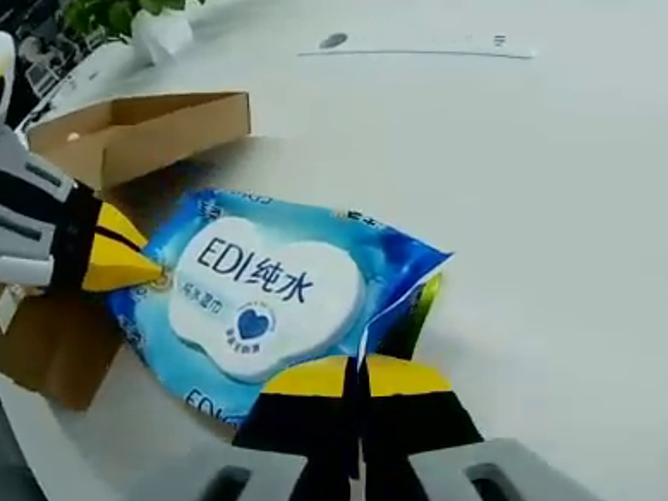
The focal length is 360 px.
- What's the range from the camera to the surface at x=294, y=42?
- 45.2 centimetres, roughly.
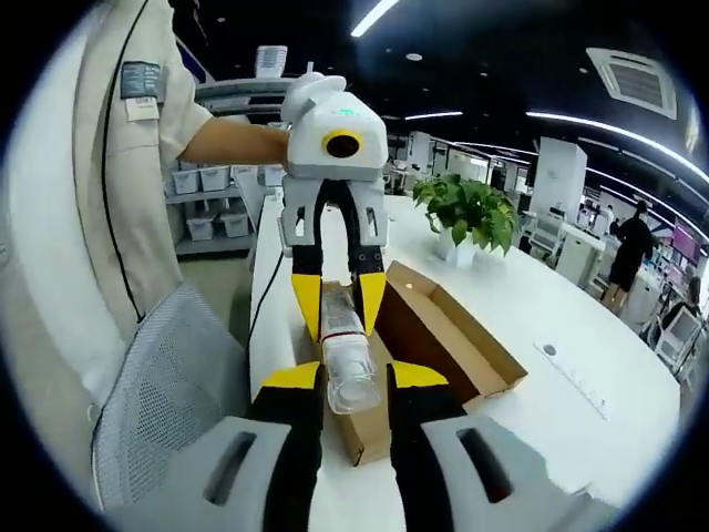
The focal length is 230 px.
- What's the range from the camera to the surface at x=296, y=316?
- 45.5 centimetres, roughly.
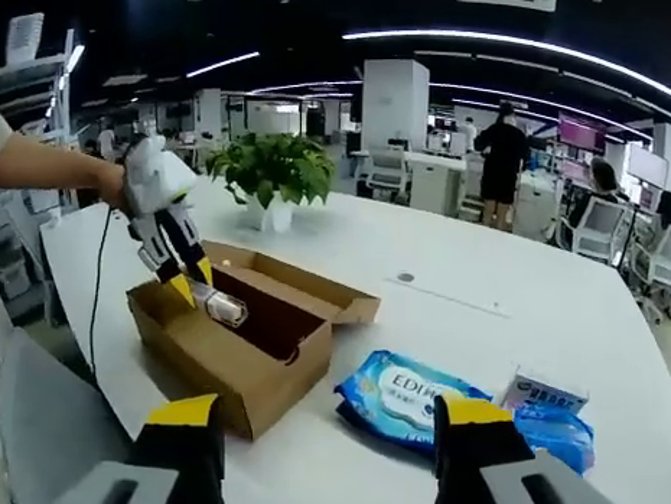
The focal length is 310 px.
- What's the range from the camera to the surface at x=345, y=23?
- 351.3 centimetres, roughly.
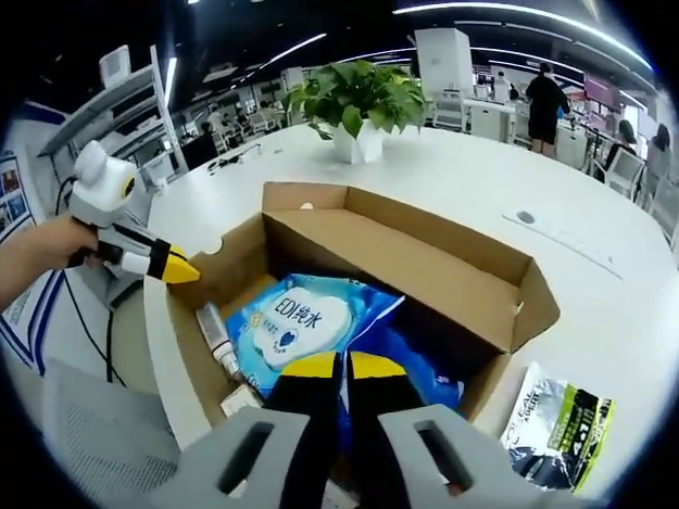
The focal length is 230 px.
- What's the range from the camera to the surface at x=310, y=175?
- 59.7 centimetres, roughly.
